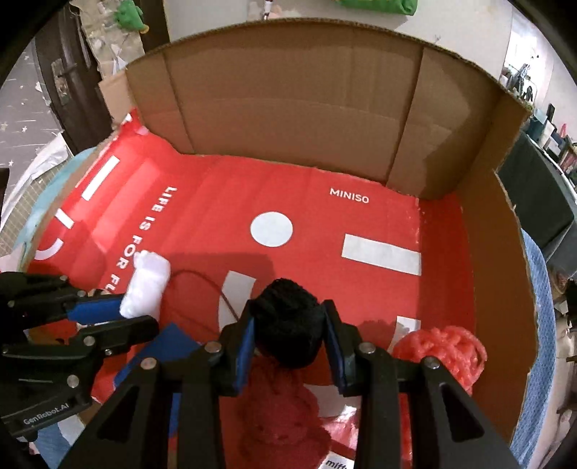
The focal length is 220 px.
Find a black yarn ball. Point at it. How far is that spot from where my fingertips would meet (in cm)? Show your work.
Where the fingertips would meet: pixel (290, 311), depth ≈ 12.9 cm
Black yarn ball: pixel (289, 316), depth ≈ 9.8 cm
Ahead = object depth - fingertip depth = 9.8 - 12.9 = -3.1 cm
Right of the fingertips ≈ -0.1 cm
Down from the fingertips ≈ -0.6 cm
Distance = √(ahead² + right² + down²) = √((-3.1)² + (-0.1)² + (-0.6)²) = 3.2 cm
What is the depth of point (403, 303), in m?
0.135
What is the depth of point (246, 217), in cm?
17.2
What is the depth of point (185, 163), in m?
0.216
